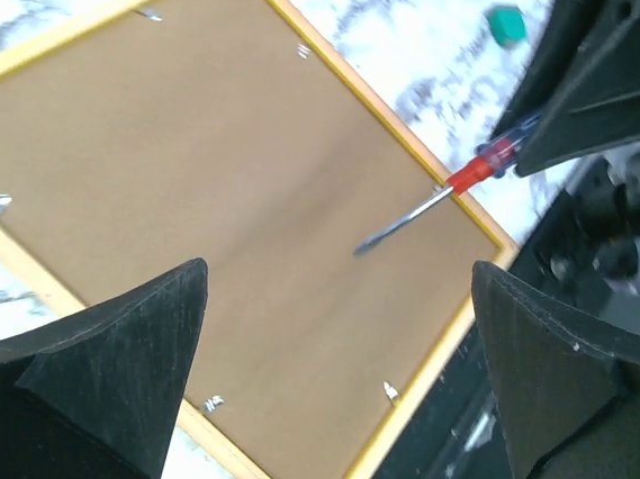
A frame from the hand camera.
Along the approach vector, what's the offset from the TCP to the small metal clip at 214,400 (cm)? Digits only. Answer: 2.3
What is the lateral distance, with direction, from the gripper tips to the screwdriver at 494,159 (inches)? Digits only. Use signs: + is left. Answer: -3.0
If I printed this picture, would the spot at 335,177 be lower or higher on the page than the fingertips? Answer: higher
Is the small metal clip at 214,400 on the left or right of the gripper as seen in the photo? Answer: left
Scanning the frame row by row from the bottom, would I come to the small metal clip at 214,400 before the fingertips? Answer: yes
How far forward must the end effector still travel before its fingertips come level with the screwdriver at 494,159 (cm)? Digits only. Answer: 8.3
